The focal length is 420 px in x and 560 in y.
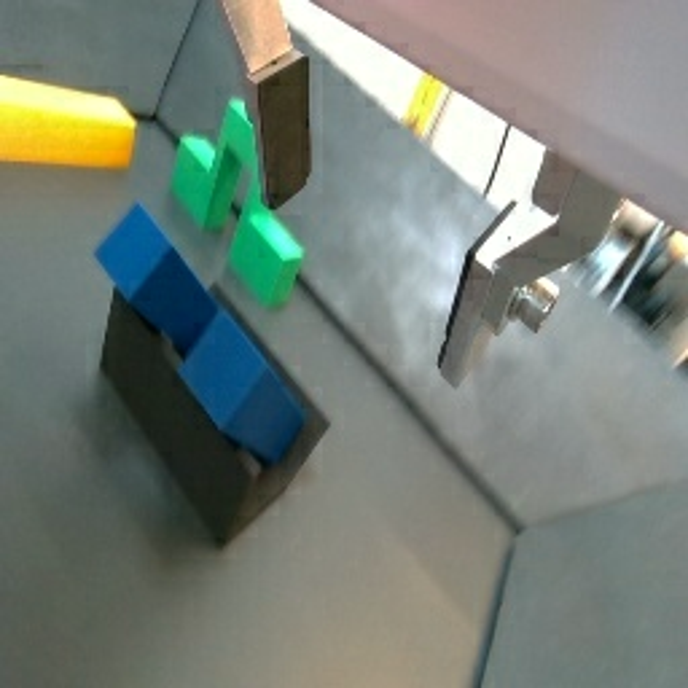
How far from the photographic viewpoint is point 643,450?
1.269 feet

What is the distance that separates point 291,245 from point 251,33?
26.9cm

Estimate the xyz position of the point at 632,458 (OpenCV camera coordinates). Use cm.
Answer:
(27.5, 7.7, 38.6)

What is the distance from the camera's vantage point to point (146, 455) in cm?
24.2

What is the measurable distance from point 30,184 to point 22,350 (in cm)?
15.2

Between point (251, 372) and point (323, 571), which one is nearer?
point (251, 372)

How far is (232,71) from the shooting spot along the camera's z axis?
536mm

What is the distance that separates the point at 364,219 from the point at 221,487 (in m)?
0.311

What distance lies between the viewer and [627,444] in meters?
0.389

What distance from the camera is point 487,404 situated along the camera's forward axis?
407 mm

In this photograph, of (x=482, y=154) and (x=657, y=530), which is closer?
(x=657, y=530)

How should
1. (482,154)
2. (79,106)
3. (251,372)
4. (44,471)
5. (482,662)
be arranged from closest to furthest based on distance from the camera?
(251,372), (44,471), (482,662), (79,106), (482,154)

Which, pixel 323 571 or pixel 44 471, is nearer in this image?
pixel 44 471

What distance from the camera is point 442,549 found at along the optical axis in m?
0.317

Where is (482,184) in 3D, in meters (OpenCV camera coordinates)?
(0.196, -0.164, 0.561)

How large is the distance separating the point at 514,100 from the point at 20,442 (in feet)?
0.809

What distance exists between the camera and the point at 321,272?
457 mm

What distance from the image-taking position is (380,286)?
44.8 cm

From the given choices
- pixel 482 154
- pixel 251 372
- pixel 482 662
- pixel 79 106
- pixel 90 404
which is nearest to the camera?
pixel 251 372

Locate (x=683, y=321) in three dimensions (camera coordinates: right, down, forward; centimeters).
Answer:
(171.8, -9.6, 205.7)

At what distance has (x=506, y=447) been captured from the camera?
39.6 cm

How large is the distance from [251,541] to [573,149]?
0.225 m

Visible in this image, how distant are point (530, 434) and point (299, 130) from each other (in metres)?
0.340
